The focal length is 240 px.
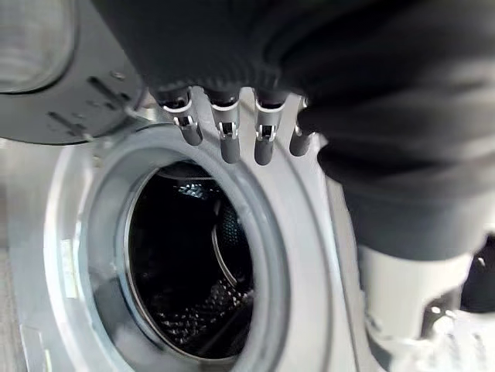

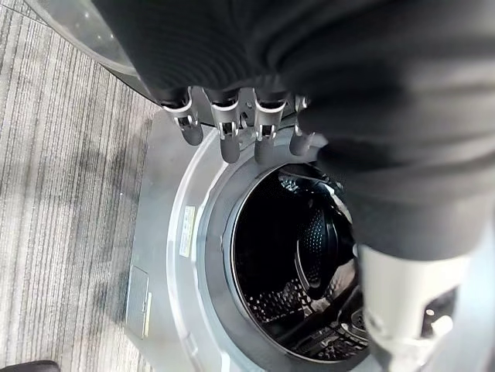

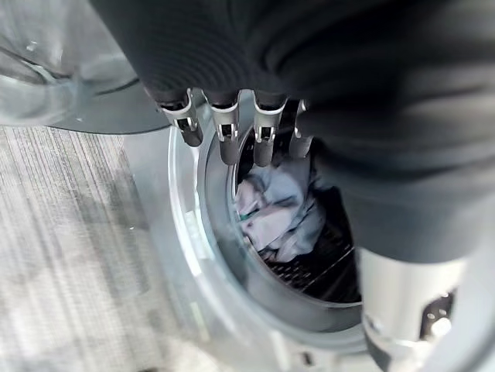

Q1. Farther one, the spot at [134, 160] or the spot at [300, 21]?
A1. spot at [134, 160]

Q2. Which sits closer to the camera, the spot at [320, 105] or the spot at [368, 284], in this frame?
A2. spot at [320, 105]

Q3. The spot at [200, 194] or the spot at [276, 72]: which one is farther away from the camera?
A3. spot at [200, 194]

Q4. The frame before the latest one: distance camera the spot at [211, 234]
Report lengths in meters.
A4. 0.405

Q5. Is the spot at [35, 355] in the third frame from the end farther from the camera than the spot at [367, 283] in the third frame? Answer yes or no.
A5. yes

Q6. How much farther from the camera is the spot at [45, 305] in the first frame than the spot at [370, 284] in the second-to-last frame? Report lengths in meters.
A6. 0.313

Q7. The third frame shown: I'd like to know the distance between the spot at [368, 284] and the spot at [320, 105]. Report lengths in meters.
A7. 0.062

